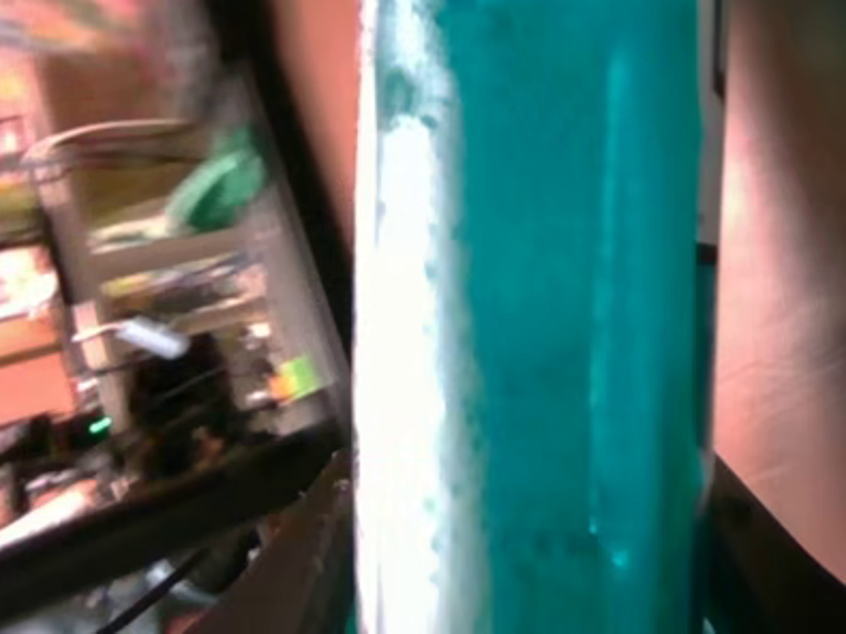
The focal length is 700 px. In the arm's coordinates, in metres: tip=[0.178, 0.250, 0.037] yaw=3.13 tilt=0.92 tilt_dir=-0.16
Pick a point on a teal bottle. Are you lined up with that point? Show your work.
Teal bottle: at (551, 249)
Spot straight below the gripper: (706, 398)
Offset right in the image ≈ 0.021 m (measured in the arm's xy plane; from this camera angle, the point appears left of the landing spot)
Offset up in the image ≈ 0.043 m
Image right, in the arm's axes = (cos(yaw), sin(yaw)) = (cos(3.13), sin(3.13)) = (-1.000, 0.012)
Image up, in the arm's axes = (-sin(yaw), cos(yaw)) = (-0.012, -1.000)
Move = offset right * image right + offset up * image up = 0.021 * (-1.000, 0.012) + 0.043 * (-0.012, -1.000) = (-0.022, -0.043) m
Target = tip + move = (0.178, 0.250) + (-0.022, -0.043) = (0.156, 0.207) m
Distance to move = sqrt((-0.022)^2 + (-0.043)^2) = 0.048 m
Lined up (within 0.02 m)? 0.048 >= 0.02, so no
